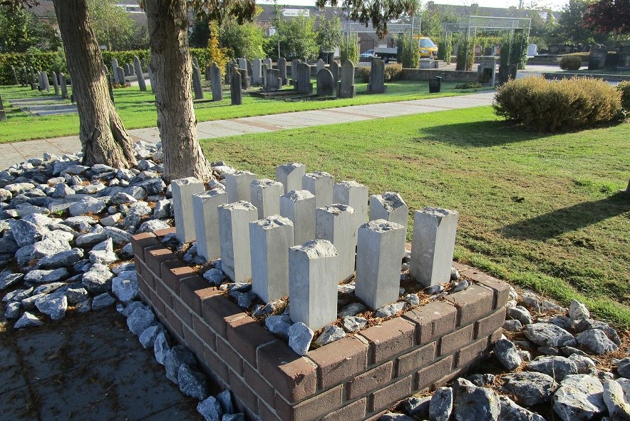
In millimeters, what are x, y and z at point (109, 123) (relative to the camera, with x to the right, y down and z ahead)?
(-2953, -1254, 6807)

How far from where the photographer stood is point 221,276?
2.65m

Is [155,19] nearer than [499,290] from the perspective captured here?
No

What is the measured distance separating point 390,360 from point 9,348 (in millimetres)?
2428

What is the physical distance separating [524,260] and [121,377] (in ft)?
10.4

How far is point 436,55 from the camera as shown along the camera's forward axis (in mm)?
43118

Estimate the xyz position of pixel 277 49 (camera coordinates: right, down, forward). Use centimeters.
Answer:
(-304, -1304, 3840)

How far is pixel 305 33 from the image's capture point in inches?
1486

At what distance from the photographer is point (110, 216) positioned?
4704 millimetres

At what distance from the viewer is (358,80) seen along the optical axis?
2782 cm

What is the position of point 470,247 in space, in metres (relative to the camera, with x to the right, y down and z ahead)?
(1.40, 0.34, 4.25)

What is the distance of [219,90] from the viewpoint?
1799cm

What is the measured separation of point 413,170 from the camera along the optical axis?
6.99 meters

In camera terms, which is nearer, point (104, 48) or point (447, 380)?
point (447, 380)

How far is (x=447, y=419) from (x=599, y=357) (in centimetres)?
112

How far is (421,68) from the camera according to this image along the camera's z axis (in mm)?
29290

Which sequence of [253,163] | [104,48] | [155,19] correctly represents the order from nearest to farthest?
[155,19] → [253,163] → [104,48]

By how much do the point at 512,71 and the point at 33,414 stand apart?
2193 cm

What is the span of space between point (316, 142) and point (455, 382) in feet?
24.3

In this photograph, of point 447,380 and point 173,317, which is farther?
point 173,317

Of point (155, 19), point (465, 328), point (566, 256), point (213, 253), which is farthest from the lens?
point (155, 19)

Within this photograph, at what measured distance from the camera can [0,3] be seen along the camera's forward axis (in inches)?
288

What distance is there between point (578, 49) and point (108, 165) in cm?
5039
